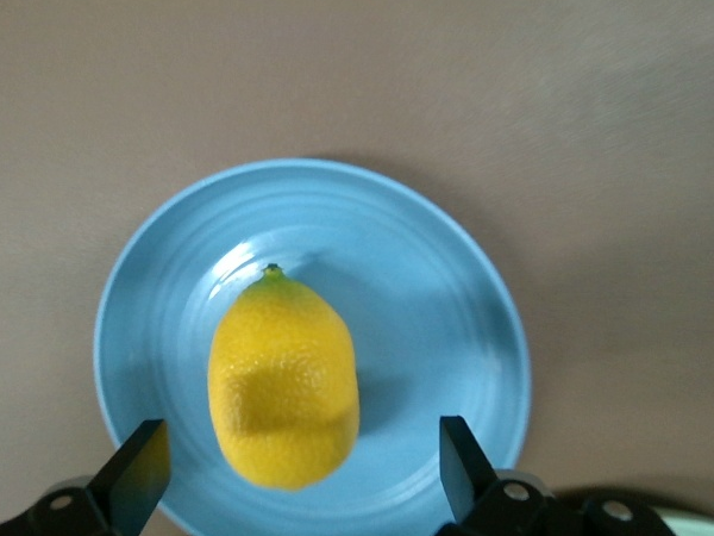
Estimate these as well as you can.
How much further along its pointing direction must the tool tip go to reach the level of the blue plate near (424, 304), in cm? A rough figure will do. 5 cm
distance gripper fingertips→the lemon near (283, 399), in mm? 11 mm
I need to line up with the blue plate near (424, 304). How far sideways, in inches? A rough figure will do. 2 in right
